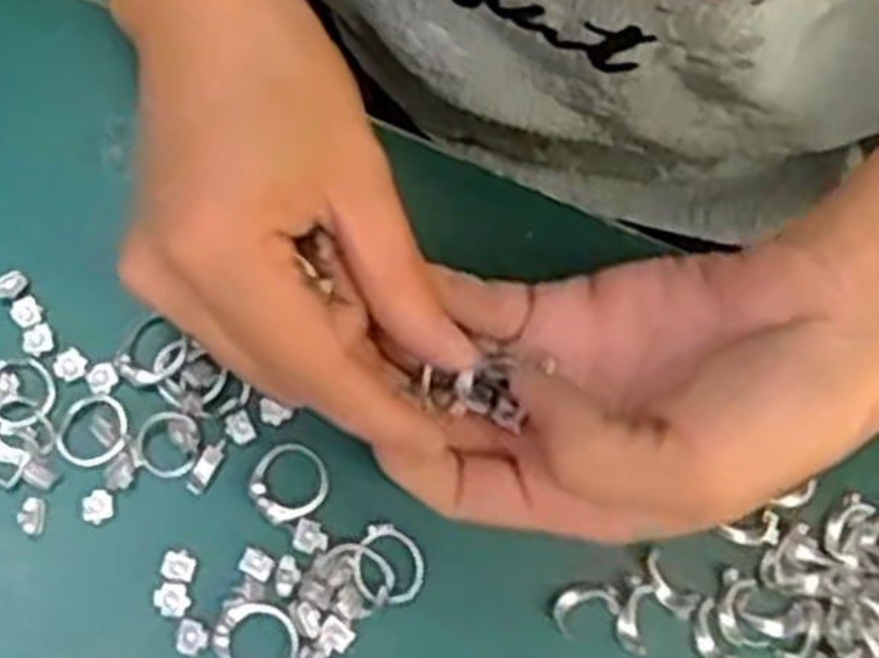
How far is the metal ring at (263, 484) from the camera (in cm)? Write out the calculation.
Endpoints: (288, 442), (288, 524)
Real span ≈ 2.4 cm
Apparent span = 524 - 442 = 82 px
Focal length ≈ 1120 px
Depth = focal length × real span / apparent span = 1120 × 2.4 / 82 = 32.8 cm
